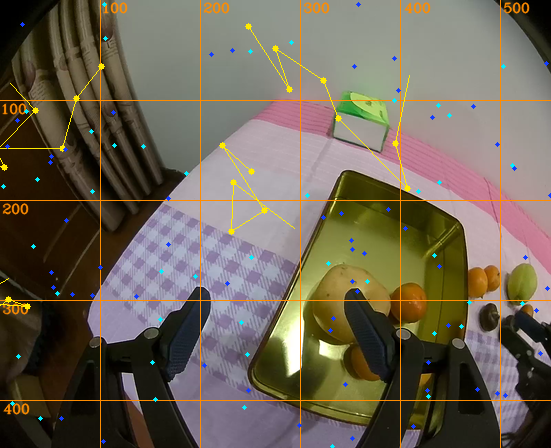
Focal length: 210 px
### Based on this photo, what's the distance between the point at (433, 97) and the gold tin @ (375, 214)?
about 12.6 inches

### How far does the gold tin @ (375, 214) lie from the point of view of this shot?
about 9.8 inches

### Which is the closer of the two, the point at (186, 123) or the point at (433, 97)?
the point at (433, 97)

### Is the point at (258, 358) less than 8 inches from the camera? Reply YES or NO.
YES

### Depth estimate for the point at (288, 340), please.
about 6.8 inches

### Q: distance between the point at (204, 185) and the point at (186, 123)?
about 21.4 inches

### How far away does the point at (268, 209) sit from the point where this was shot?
about 10.0 inches

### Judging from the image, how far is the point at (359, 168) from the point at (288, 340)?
about 10.4 inches

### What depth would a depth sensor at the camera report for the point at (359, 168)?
about 11.9 inches

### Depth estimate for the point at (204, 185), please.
about 10.9 inches

